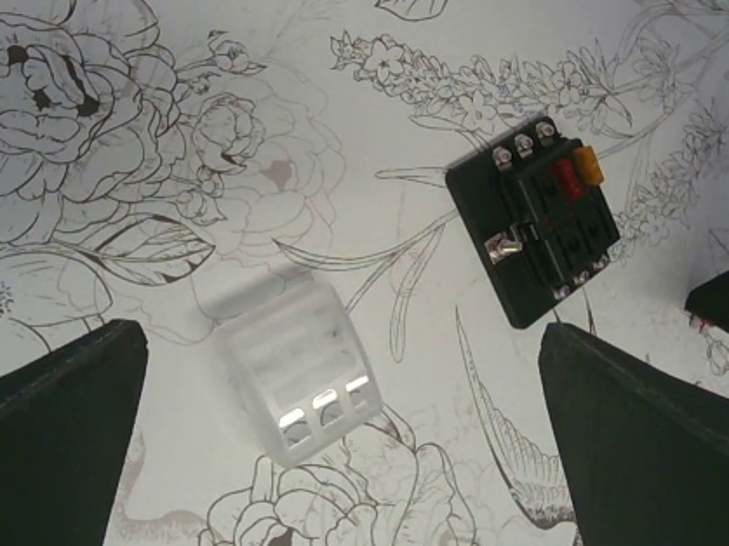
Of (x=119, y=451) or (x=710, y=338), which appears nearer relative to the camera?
(x=119, y=451)

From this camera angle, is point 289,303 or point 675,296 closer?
point 289,303

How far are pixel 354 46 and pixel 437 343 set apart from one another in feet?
0.452

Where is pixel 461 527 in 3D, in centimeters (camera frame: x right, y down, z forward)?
(4.5, 11.8, 32.0)

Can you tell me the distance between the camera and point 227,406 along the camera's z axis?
269 millimetres

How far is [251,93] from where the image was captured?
10.74 inches

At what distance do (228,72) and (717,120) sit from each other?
29.8cm

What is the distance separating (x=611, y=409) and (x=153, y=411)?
0.190 metres

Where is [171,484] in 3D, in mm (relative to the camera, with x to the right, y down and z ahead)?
(-74, 80, 259)

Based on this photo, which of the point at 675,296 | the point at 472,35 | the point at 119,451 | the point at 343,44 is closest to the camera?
the point at 119,451

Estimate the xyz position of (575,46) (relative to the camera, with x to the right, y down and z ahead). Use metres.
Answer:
(0.110, -0.118, 0.353)

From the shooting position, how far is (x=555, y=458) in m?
0.347

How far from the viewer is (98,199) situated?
246 millimetres

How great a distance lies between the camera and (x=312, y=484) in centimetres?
28.5

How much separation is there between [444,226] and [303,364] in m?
0.098

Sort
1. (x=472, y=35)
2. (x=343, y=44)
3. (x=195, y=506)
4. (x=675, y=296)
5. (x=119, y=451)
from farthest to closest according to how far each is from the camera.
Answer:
(x=675, y=296), (x=472, y=35), (x=343, y=44), (x=195, y=506), (x=119, y=451)

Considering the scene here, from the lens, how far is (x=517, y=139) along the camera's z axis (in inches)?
12.91

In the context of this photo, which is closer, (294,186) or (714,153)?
(294,186)

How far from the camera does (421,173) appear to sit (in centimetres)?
31.0

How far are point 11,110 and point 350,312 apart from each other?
0.497ft

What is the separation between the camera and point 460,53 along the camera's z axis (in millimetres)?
320

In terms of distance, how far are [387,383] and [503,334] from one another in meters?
0.067

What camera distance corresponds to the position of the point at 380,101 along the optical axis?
300mm
